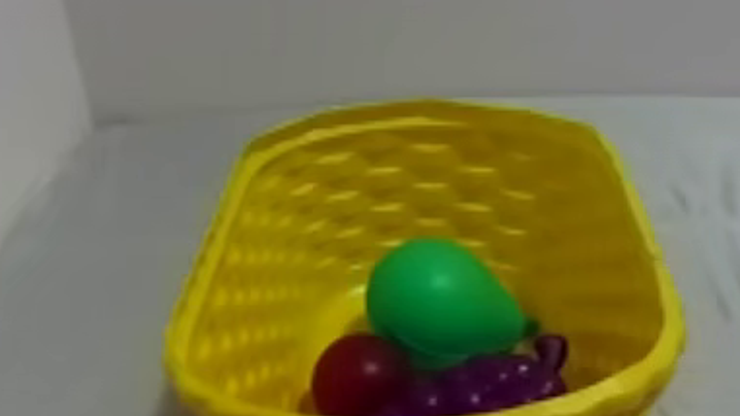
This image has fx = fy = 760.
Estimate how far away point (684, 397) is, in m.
0.35
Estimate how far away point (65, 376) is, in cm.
39.9
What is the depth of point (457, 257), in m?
0.34
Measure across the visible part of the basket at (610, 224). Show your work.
True size ≈ 18.5 cm
Opposite edges: (169, 325), (684, 325)
Size in the image = 684 − 169 = 515 px
